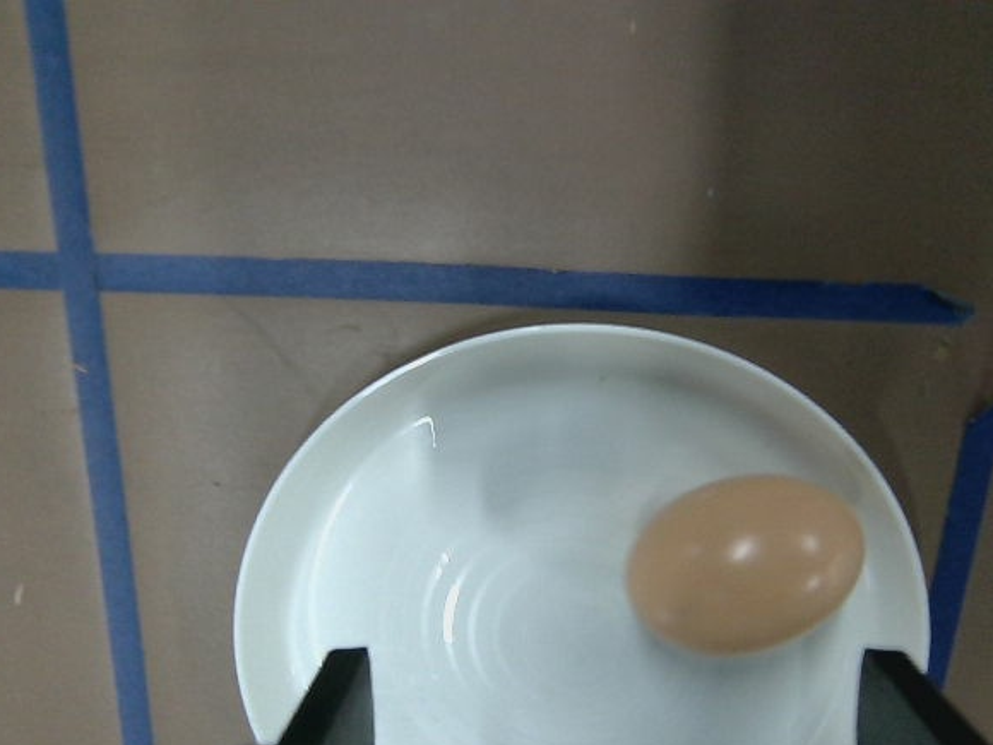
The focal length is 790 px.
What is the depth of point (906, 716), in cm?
11.9
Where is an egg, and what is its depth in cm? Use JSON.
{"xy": [743, 564], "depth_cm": 21.0}
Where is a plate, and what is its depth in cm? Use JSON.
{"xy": [322, 497], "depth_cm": 21.4}
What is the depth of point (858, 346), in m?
0.21
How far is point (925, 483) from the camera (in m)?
0.22
